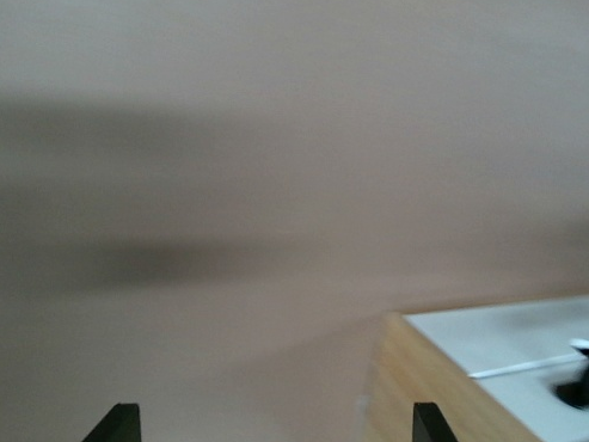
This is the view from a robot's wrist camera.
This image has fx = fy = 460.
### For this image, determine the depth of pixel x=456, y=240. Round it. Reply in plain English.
Pixel x=456, y=240 has a depth from the camera of 18 inches.

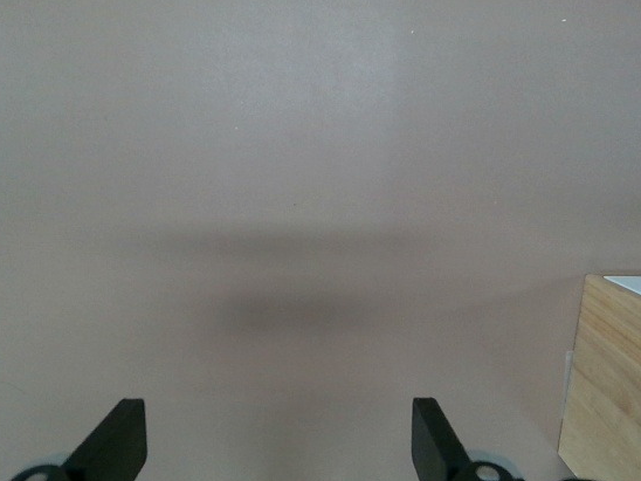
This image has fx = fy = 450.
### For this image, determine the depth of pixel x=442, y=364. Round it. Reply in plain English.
Pixel x=442, y=364 has a depth from the camera of 23 inches.

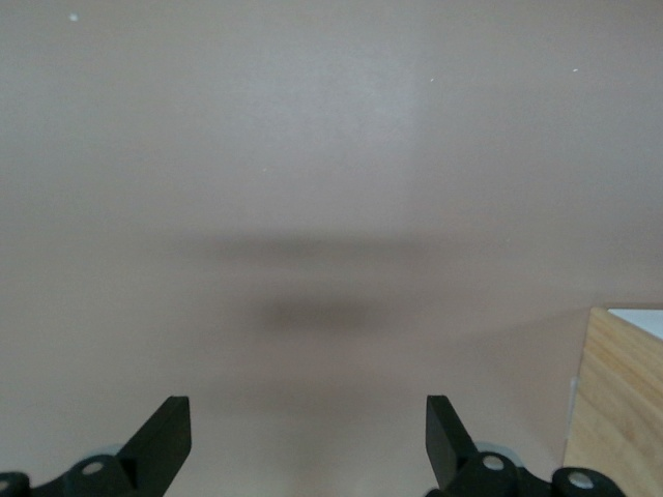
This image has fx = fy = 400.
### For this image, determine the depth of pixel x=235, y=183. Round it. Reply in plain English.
Pixel x=235, y=183 has a depth from the camera of 19 inches.

